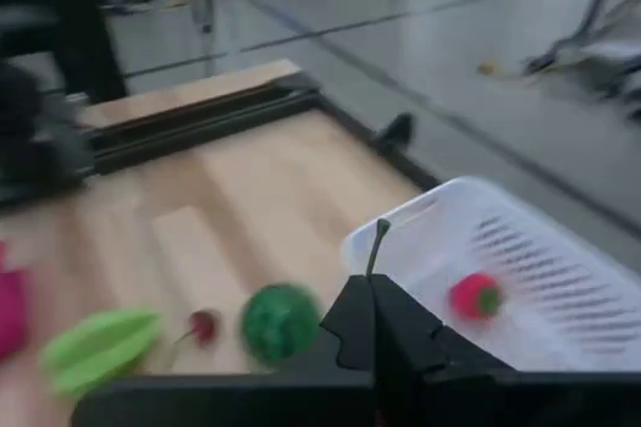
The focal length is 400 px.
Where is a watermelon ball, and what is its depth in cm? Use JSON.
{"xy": [281, 316], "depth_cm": 27.1}
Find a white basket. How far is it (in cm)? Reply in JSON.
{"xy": [587, 319], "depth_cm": 30.3}
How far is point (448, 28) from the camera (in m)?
3.113
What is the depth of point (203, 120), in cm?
53.1
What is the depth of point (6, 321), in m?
0.292
